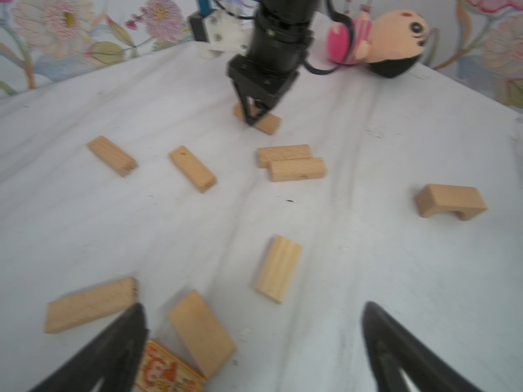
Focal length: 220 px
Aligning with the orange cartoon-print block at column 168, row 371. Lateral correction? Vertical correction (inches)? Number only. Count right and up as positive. [-2.8, -4.7]
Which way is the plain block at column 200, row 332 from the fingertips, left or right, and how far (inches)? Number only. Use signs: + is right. -1.7
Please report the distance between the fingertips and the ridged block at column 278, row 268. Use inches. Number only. 5.5
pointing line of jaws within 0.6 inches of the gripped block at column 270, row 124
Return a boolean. False
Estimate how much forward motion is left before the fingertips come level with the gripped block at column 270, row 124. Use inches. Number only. 11.5
